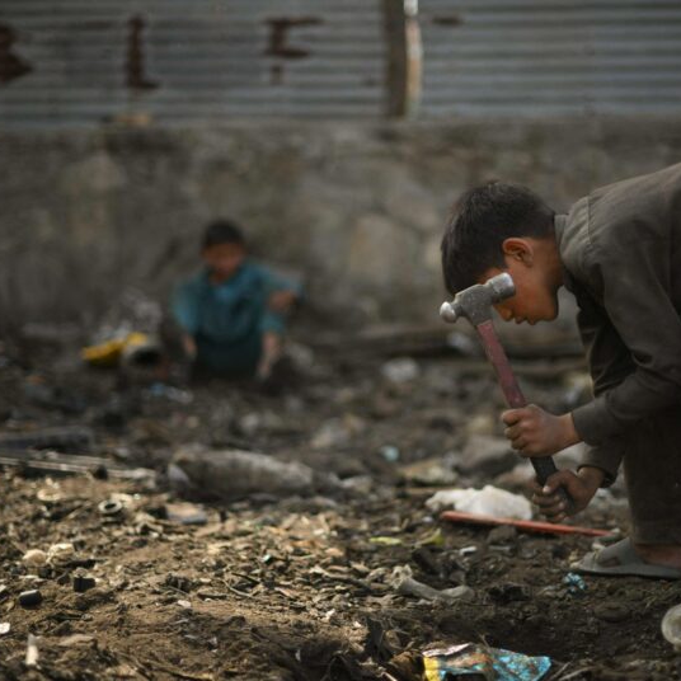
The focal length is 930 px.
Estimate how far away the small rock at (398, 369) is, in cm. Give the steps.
Opposite edges: (381, 374), (419, 367)
Physical size ≈ 23.5 cm
Size in pixels = sqrt((419 - 381)^2 + (374 - 367)^2) = 39 px
Distance from the camera = focal length * physical size / size in pixels = 930 * 23.5 / 39 = 560.4 cm
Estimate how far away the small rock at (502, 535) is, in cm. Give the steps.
Opposite edges: (487, 534), (517, 534)
Physical size ≈ 9.7 cm
Size in pixels = 517 - 487 = 30 px
Distance from the camera = focal length * physical size / size in pixels = 930 * 9.7 / 30 = 300.7 cm
